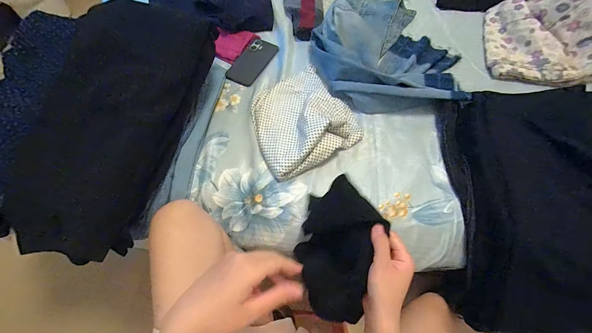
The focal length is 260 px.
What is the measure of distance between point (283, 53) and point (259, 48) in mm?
71

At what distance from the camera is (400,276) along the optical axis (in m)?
0.324

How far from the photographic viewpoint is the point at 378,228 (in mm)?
351

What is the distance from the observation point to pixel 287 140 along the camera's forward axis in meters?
0.575

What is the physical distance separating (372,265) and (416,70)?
0.545 m

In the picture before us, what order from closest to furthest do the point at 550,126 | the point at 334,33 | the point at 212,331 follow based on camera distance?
the point at 212,331 < the point at 550,126 < the point at 334,33

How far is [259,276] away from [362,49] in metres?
0.595

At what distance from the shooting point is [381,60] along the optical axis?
688 mm

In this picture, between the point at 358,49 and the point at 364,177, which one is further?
the point at 358,49

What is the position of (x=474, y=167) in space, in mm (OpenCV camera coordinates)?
(355, 2, 524)

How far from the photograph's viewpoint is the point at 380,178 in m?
0.556

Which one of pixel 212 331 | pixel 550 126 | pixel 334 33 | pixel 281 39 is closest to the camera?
pixel 212 331

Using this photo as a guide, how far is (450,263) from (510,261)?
0.121 m

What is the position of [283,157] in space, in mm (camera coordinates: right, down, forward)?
(-27, -20, 554)

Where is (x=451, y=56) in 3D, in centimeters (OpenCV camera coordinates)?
(40.9, -29.0, 69.4)

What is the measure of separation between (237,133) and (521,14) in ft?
2.645

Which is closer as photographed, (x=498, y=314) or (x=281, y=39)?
(x=498, y=314)

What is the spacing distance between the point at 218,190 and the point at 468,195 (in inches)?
19.80

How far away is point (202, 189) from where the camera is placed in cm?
55.9

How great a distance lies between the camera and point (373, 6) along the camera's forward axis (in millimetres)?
740

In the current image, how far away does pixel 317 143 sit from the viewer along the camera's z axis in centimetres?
54.9

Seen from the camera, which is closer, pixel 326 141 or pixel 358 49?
pixel 326 141

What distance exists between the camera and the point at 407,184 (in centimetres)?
54.5
